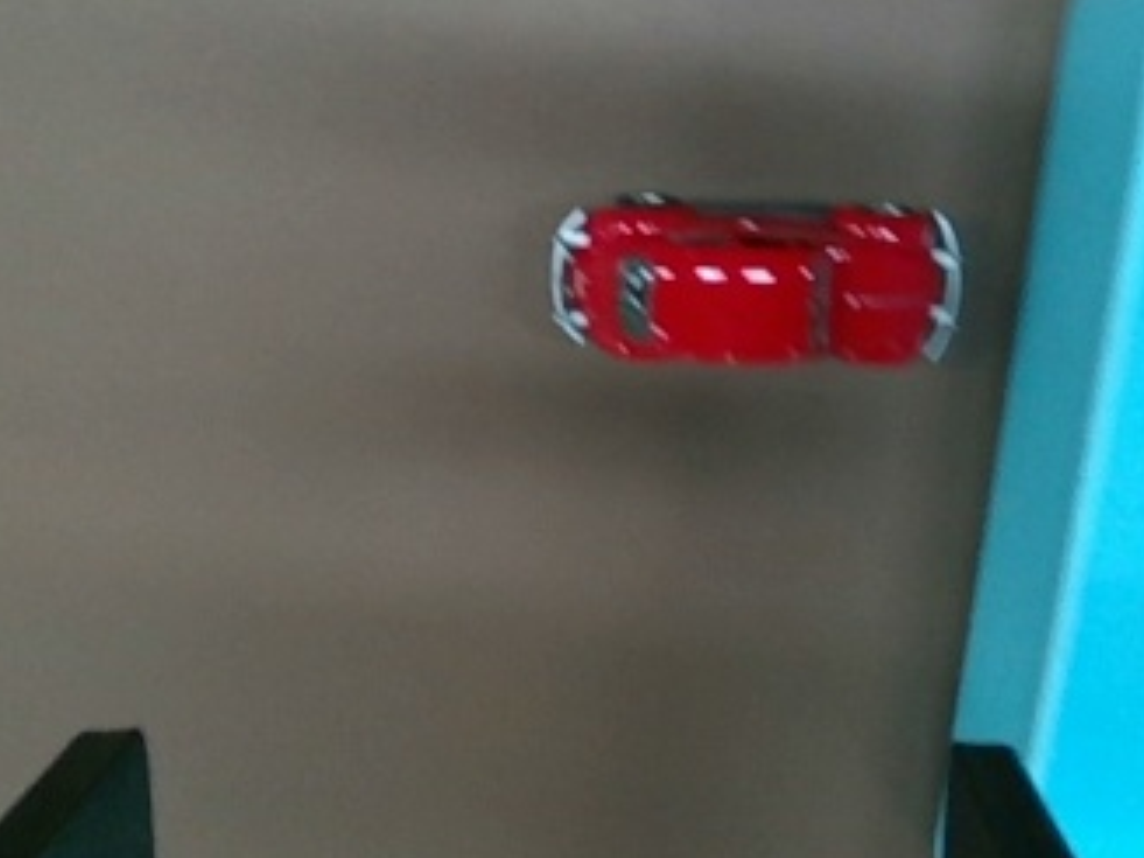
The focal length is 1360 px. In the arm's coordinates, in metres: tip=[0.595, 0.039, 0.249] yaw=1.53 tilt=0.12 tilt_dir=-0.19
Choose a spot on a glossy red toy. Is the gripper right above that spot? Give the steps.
Glossy red toy: at (659, 278)
Spot straight below the gripper: (615, 312)
Error right in the image ≈ 0.013 m
Error up in the image ≈ 0.012 m
Image right, in the arm's axes = (cos(yaw), sin(yaw)) = (cos(1.53), sin(1.53)) = (0.041, 0.999)
Image up, in the arm's axes = (-sin(yaw), cos(yaw)) = (-0.999, 0.041)
Move = error right · image right + error up · image up = 0.013 · (0.041, 0.999) + 0.012 · (-0.999, 0.041) = (-0.011, 0.013) m
New position = tip + move = (0.595, 0.039) + (-0.011, 0.013) = (0.584, 0.052) m
Length of the move = √((-0.011)² + 0.013²) = 0.017 m
Lined up (within 0.02 m)? 0.017 < 0.02, so yes
